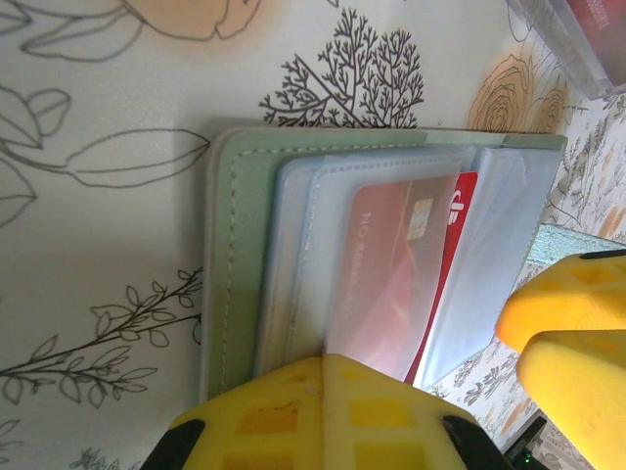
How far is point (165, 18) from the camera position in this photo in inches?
2.03

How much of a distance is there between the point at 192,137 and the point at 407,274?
0.069 m

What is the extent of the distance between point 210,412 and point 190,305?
20 millimetres

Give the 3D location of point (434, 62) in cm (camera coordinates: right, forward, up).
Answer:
(2.9, 9.1, 4.2)

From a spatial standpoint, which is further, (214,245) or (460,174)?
(460,174)

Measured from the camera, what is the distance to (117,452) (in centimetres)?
7.5

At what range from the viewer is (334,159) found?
75 millimetres

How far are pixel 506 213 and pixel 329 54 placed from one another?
0.323 ft

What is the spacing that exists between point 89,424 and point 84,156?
0.049 metres

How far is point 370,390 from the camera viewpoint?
73 mm

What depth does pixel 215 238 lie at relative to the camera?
0.067m

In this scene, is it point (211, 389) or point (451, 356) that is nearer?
point (211, 389)

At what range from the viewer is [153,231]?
0.062m

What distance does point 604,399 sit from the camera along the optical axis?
0.081m

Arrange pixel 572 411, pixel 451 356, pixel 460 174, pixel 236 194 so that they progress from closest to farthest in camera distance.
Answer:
pixel 236 194, pixel 572 411, pixel 460 174, pixel 451 356

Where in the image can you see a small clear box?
[577,38]

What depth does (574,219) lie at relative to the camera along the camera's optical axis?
0.769 feet

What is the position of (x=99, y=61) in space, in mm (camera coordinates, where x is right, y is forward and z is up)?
(-28, 49, 22)
